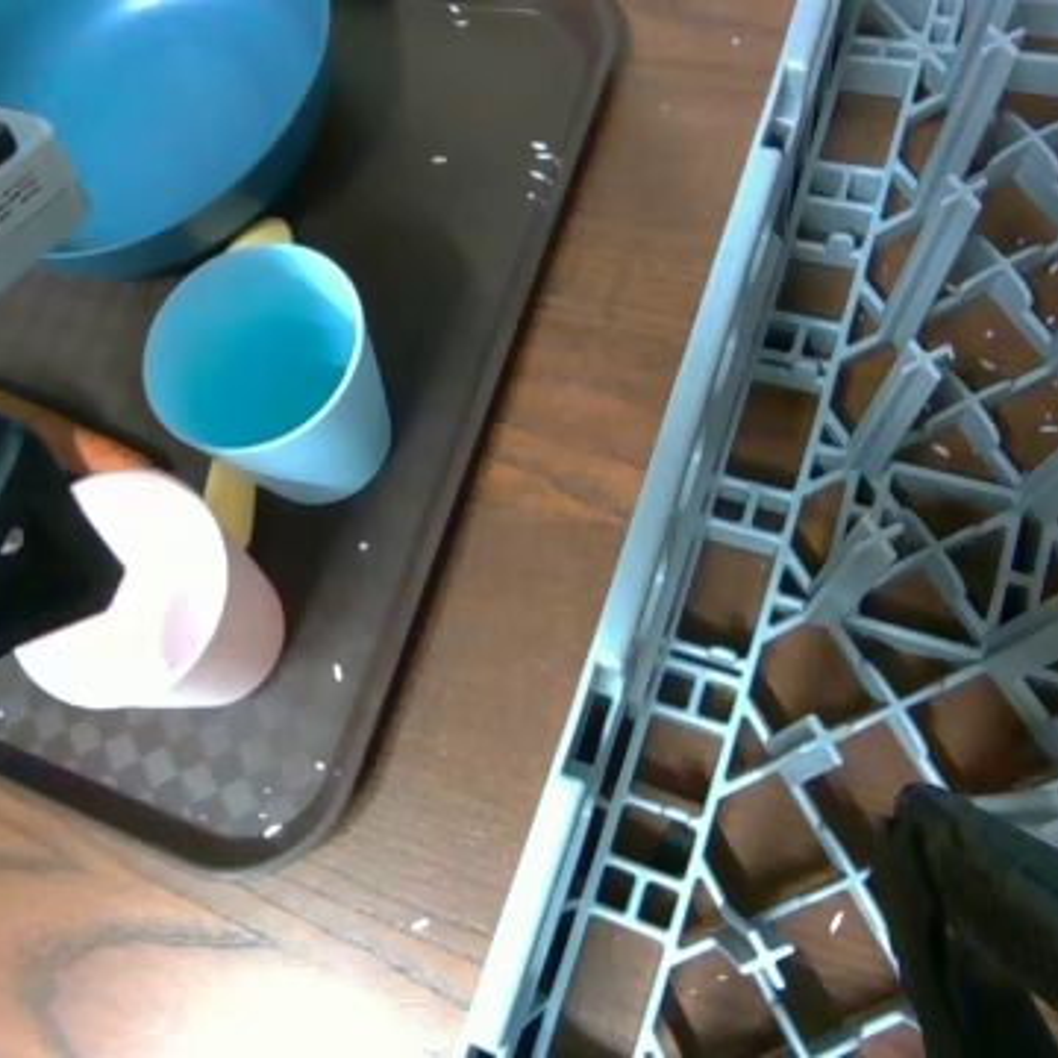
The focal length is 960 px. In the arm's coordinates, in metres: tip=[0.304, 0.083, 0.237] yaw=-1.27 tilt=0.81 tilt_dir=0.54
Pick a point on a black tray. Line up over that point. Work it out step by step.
Black tray: at (468, 77)
Spot straight below the gripper: (542, 876)
Error right in the picture: about -0.025 m
Error up in the picture: about 0.339 m
Picture right, in the arm's axes = (cos(yaw), sin(yaw)) = (cos(-1.27), sin(-1.27)) = (0.296, -0.955)
Picture up, in the arm's axes = (-sin(yaw), cos(yaw)) = (0.955, 0.296)
Move = error right * picture right + error up * picture up = -0.025 * (0.296, -0.955) + 0.339 * (0.955, 0.296) = (0.316, 0.124) m
New position = tip + move = (0.304, 0.083) + (0.316, 0.124) = (0.620, 0.207) m
Length of the move = sqrt(0.316^2 + 0.124^2) = 0.339 m
Lined up to begin with (within 0.02 m)? 0.339 >= 0.02, so no
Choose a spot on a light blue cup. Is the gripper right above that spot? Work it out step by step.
Light blue cup: at (265, 392)
Spot straight below the gripper: (542, 876)
Error right in the picture: about -0.102 m
Error up in the picture: about 0.172 m
Picture right, in the arm's axes = (cos(yaw), sin(yaw)) = (cos(-1.27), sin(-1.27)) = (0.296, -0.955)
Picture up, in the arm's axes = (-sin(yaw), cos(yaw)) = (0.955, 0.296)
Move = error right * picture right + error up * picture up = -0.102 * (0.296, -0.955) + 0.172 * (0.955, 0.296) = (0.134, 0.148) m
New position = tip + move = (0.304, 0.083) + (0.134, 0.148) = (0.438, 0.231) m
Length of the move = sqrt(0.134^2 + 0.148^2) = 0.200 m
Lined up (within 0.02 m)? 0.200 >= 0.02, so no
